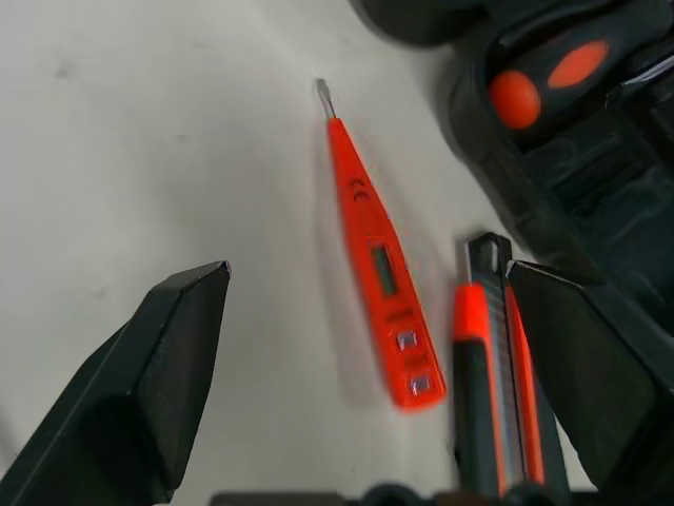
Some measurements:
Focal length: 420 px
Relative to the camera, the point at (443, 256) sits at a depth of 152 mm.
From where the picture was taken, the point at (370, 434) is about 137 mm away.
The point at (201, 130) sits 150 mm from the camera.
